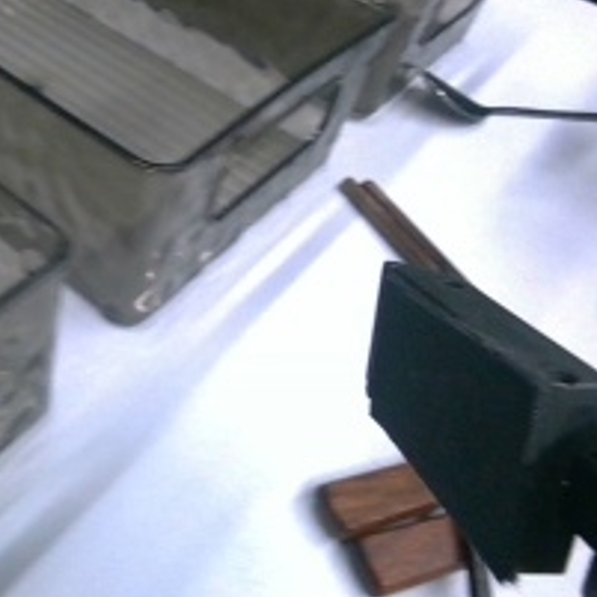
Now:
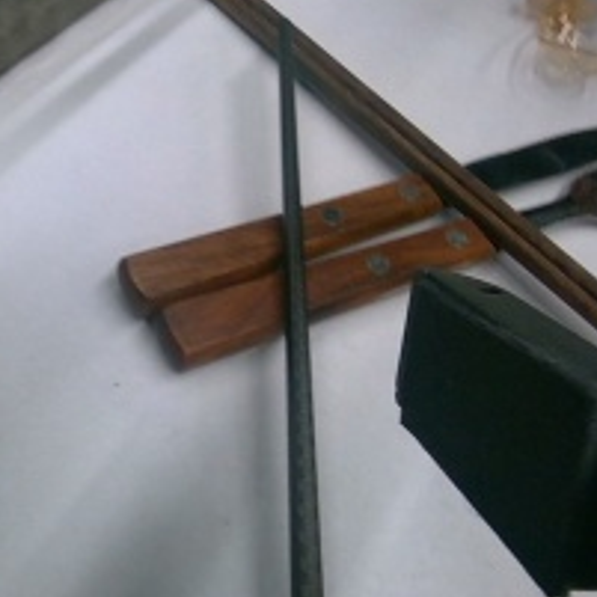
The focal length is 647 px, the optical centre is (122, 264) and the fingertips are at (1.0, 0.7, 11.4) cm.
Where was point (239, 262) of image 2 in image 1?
[422, 500]
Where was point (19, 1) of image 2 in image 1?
[224, 223]
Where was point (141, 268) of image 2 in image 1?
[340, 499]
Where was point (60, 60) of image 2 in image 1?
[241, 264]
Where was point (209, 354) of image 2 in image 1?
[402, 585]
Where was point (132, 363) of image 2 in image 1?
[329, 581]
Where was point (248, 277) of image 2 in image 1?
[430, 516]
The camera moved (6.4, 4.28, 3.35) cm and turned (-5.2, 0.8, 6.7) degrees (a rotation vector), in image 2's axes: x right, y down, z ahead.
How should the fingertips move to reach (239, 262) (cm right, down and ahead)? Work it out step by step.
Match in image 1: (422, 500)
Lens distortion: small
Without the rotation = (422, 500) rotated by (5.2, -0.8, -6.7) degrees = (425, 400)
Disparity in x = 425 - 239 = 186 px
Pixels from centre = 425 - 122 = 303 px
Depth = (focal length * move right - pixels from centre * move ahead) / disparity = (647 * 6.4 - 303 * 3.35) / 186 = (4140.8 - 1015.05) / 186 = 3125.75 / 186 = 16.8 cm
Right of the camera = (x - centre x) * depth / focal length = (239 - 122) * 16.8 / 647 = 3.0 cm
Down from the camera = (y - centre y) * depth / focal length = (262 - 264) * 16.8 / 647 = -0.1 cm
From the fingertips = (right, down, depth) - fingertips = (3.0, -0.1, 16.8) - (1.0, 0.7, 11.4) = (2.0, -0.8, 5.4) cm
Between the fingers? no
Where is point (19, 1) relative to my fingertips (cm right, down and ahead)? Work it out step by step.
Match in image 1: (224, 223)
Lens distortion: small
Without the rotation = (224, 223) rotated by (5.2, -0.8, -6.7) degrees = (207, 153)
Disparity in x = 207 - 19 = 188 px
Pixels from centre = 207 - 122 = 85 px
Depth = (focal length * move right - pixels from centre * move ahead) / disparity = (647 * 6.4 - 85 * 3.35) / 188 = (4140.8 - 284.75) / 188 = 3856.05 / 188 = 20.5 cm
Right of the camera = (x - centre x) * depth / focal length = (19 - 122) * 20.5 / 647 = -3.3 cm
Down from the camera = (y - centre y) * depth / focal length = (1 - 264) * 20.5 / 647 = -8.3 cm
From the fingertips = (right, down, depth) - fingertips = (-3.3, -8.3, 20.5) - (1.0, 0.7, 11.4) = (-4.3, -9.0, 9.1) cm
Between the fingers? no
